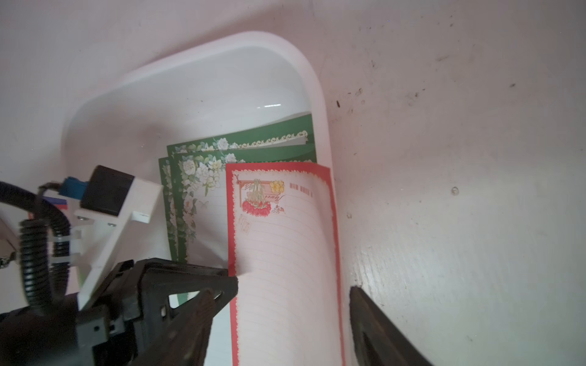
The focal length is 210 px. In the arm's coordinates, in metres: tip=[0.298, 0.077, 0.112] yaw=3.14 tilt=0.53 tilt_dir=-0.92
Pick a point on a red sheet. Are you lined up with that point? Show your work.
Red sheet: pixel (286, 237)
Spot straight below the gripper: (321, 234)
Offset right in the picture ≈ -0.032 m
Offset up in the picture ≈ -0.003 m
Picture right, in the arm's axes = (cos(yaw), sin(yaw)) = (cos(3.14), sin(3.14)) = (-1.000, 0.002)
Picture up, in the arm's axes = (-sin(yaw), cos(yaw)) = (-0.002, -1.000)
Move = offset right * picture right + offset up * picture up = -0.032 * (-1.000, 0.002) + (-0.003) * (-0.002, -1.000) = (0.032, 0.003) m
Goal = tip + move = (0.298, 0.077) + (0.032, 0.003) = (0.330, 0.080) m
Length of the move = sqrt(0.032^2 + 0.003^2) = 0.032 m
Lined up (within 0.02 m)? 0.032 >= 0.02, so no
